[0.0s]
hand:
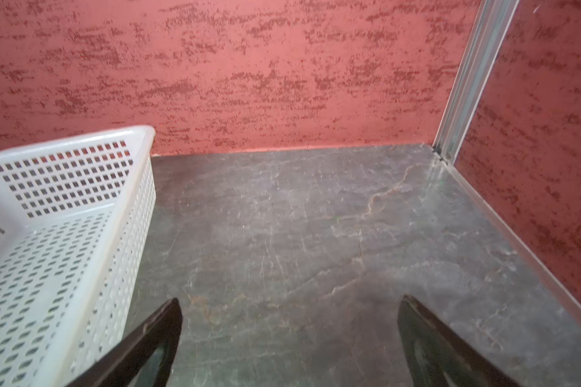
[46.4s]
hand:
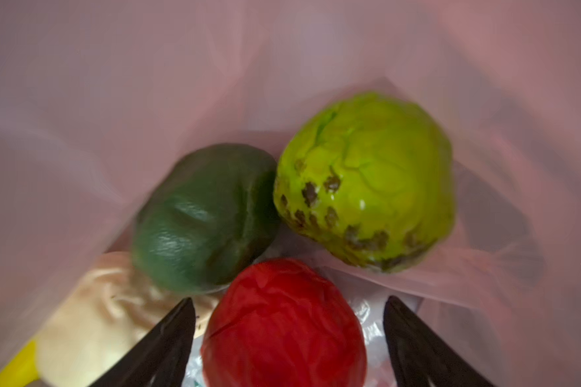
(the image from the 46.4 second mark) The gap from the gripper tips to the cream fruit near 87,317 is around 4 inches.
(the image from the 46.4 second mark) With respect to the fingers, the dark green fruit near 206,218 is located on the left.
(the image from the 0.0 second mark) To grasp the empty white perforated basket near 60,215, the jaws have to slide left.
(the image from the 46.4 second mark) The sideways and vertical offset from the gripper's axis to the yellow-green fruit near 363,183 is 1 inch right and 2 inches up.
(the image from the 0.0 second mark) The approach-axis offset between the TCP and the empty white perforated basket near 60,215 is 9 inches.
